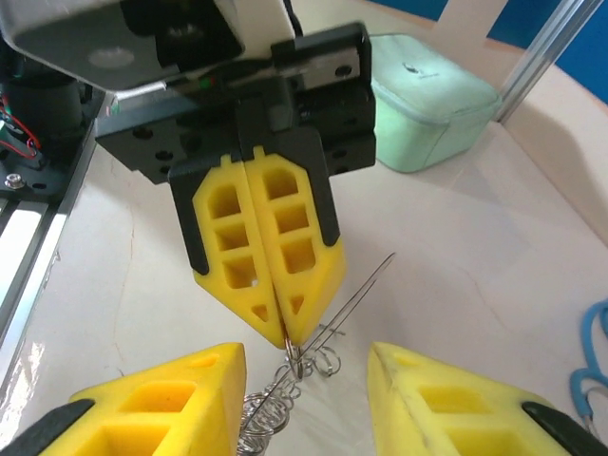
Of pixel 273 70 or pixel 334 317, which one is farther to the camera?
pixel 334 317

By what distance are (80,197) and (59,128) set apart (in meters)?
0.074

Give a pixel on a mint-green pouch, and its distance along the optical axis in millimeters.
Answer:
(427, 85), 526 millimeters

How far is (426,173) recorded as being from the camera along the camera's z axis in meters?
0.541

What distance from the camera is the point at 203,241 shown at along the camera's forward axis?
12.2 cm

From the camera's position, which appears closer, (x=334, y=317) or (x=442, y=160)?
(x=334, y=317)

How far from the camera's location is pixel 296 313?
120 millimetres

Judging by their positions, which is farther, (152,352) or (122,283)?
(122,283)

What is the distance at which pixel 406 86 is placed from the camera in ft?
1.641

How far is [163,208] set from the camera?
35.4cm

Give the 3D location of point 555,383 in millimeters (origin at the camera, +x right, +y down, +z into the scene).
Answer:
(240, 147, 350)

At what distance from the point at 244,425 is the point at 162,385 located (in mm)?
197

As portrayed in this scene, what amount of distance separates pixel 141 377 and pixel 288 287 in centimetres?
5.5

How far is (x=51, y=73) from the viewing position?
1.003 ft

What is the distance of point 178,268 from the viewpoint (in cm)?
31.5

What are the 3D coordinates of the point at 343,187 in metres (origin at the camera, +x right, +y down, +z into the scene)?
(0.051, -0.050, 0.460)

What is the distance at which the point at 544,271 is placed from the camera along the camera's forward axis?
0.466m

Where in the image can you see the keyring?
[285, 394]

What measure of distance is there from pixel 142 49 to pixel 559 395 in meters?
0.423
